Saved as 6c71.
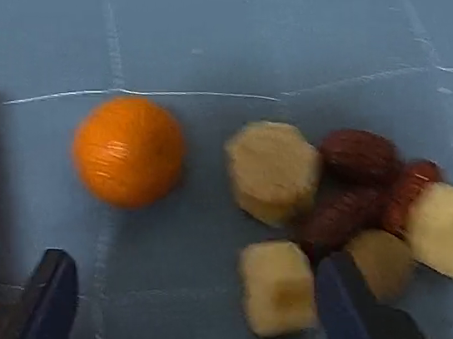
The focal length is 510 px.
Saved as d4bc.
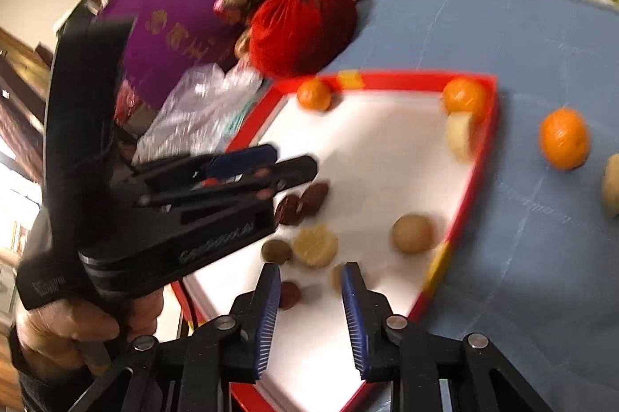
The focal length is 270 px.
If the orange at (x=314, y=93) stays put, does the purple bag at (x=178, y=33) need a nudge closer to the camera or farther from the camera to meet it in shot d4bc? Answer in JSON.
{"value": "closer"}
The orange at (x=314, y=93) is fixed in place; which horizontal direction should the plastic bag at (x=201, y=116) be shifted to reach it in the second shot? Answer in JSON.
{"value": "right"}
